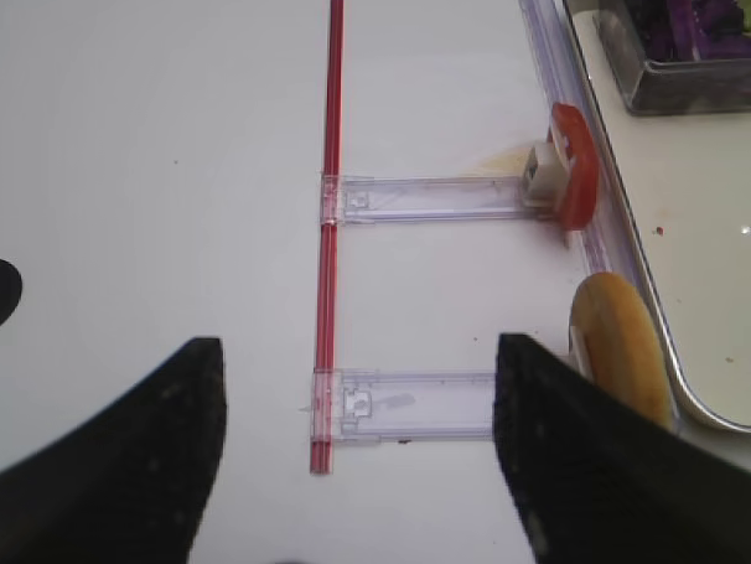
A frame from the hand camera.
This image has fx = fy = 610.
How far must the fingertips go to be at the red strip at column 327, row 257? In cm, please. Format: JSON -> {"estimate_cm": 26.7}
